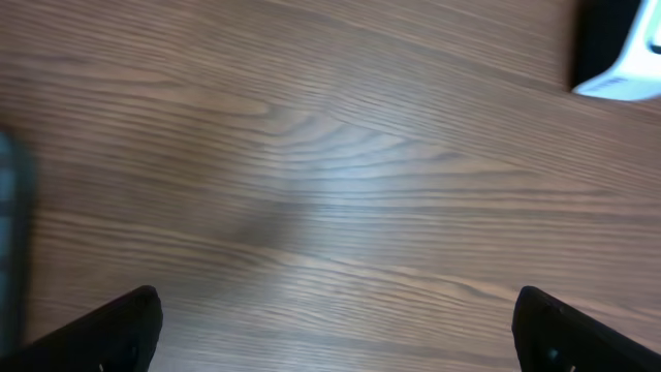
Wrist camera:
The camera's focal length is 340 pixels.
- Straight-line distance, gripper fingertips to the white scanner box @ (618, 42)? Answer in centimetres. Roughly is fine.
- approx 36 cm
